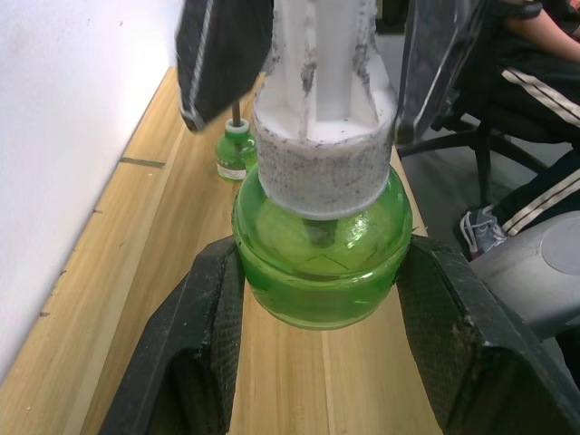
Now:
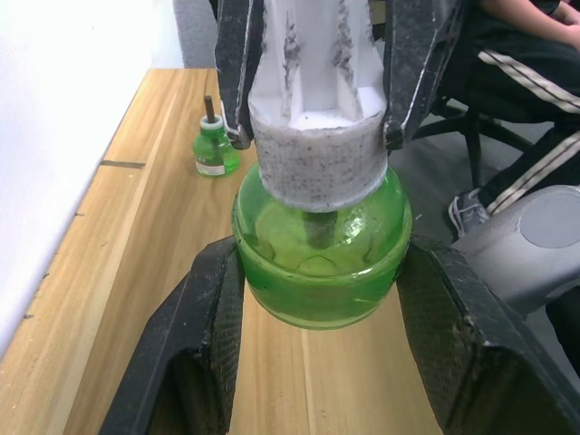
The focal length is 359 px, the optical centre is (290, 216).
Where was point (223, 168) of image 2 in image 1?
[245, 172]
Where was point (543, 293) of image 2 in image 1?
[562, 320]
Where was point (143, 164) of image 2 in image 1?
[163, 163]
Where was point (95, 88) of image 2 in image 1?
[119, 84]
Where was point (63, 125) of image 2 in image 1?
[88, 120]
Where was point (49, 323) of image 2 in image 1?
[65, 323]
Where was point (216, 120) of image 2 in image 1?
[241, 123]
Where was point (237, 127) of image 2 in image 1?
moved
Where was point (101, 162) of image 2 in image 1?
[121, 159]
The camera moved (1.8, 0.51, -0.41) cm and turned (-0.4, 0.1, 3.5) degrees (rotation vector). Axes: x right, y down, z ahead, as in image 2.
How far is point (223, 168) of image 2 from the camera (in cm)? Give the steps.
Same point in image 1: (245, 172)
Lens distortion: small
Without the rotation = (245, 172) rotated by (0.4, -0.1, -3.5) degrees = (242, 172)
Disparity in x = 242 - 223 = 19 px
Pixels from centre = 242 - 290 = -48 px
Depth = (focal length × move right - pixels from centre × move ahead) / disparity = (359 × 1.8 - (-48) × (-0.41)) / 19 = (646.2 - 19.68) / 19 = 626.52 / 19 = 33.0 cm
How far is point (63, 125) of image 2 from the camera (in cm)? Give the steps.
Same point in image 1: (88, 120)
Lens distortion: small
Without the rotation = (88, 120) rotated by (0.4, -0.1, -3.5) degrees = (81, 130)
Disparity in x = 81 - 63 = 18 px
Pixels from centre = 81 - 290 = -209 px
Depth = (focal length × move right - pixels from centre × move ahead) / disparity = (359 × 1.8 - (-209) × (-0.41)) / 18 = (646.2 - 85.69) / 18 = 560.51 / 18 = 31.1 cm
